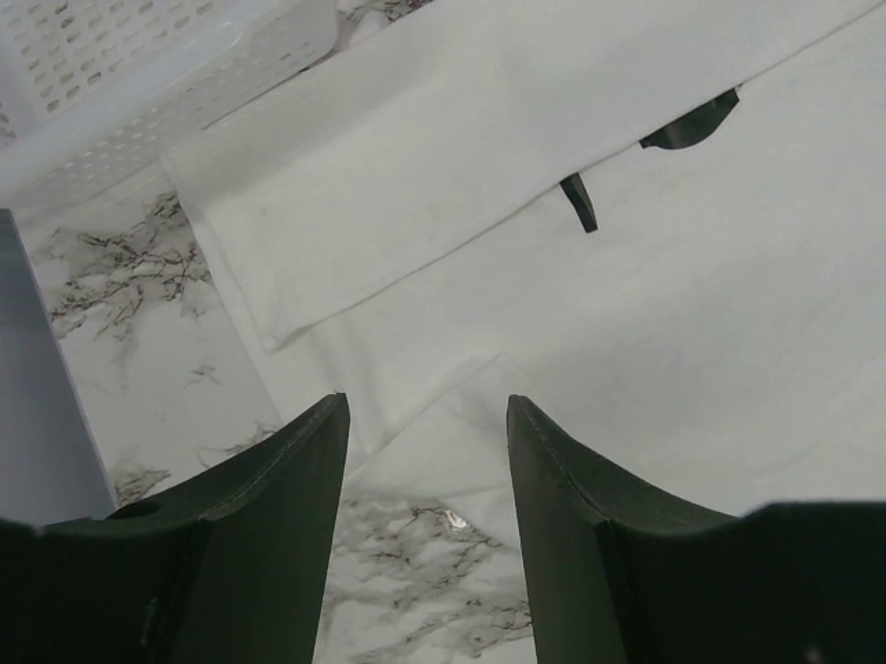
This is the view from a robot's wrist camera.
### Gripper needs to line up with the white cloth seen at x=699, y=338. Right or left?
right

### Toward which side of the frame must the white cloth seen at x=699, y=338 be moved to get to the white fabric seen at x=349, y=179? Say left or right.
left

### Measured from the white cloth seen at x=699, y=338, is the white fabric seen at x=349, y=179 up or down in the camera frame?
up

